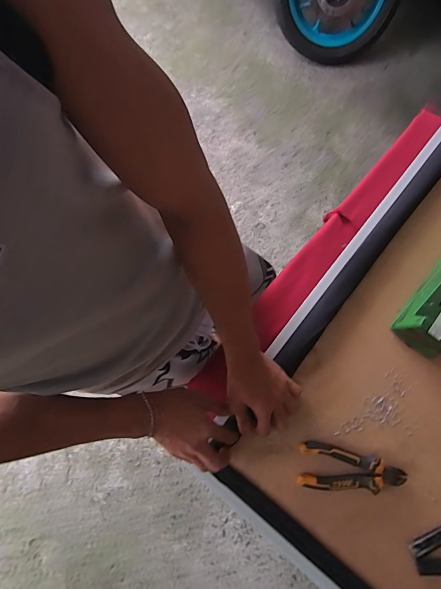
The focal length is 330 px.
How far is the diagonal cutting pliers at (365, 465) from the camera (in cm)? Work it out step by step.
Edges: (304, 452), (404, 471)
True size across the line of sight ≈ 14.7 cm
Size in the image = √((404 - 304)² + (471 - 452)²) = 102 px
Distance from the camera = focal length × true size / size in the image = 330 × 14.7 / 102 = 47.6 cm
